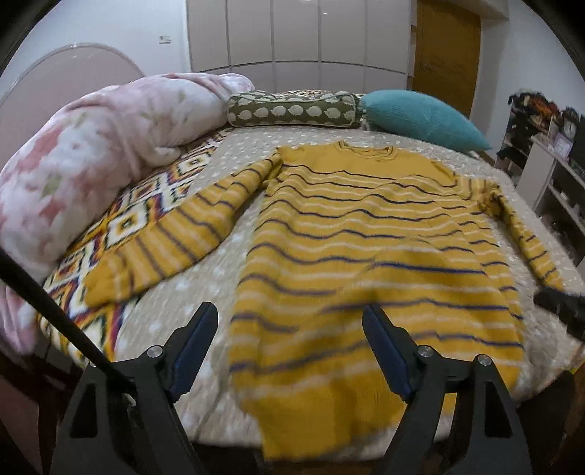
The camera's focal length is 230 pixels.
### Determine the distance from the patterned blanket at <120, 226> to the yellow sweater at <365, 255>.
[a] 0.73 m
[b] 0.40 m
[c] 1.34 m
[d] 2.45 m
b

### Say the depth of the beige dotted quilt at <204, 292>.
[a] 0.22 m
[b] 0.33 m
a

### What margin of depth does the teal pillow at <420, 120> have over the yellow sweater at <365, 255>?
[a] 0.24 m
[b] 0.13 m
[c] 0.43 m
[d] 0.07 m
a

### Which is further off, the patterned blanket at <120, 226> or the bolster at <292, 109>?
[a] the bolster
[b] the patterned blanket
a

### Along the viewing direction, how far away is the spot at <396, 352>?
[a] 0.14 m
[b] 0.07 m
b

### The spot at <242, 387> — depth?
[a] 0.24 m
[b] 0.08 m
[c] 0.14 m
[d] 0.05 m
c

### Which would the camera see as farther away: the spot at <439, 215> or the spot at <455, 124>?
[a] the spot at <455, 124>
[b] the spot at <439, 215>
a

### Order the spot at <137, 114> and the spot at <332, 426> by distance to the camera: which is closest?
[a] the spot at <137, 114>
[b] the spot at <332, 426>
b

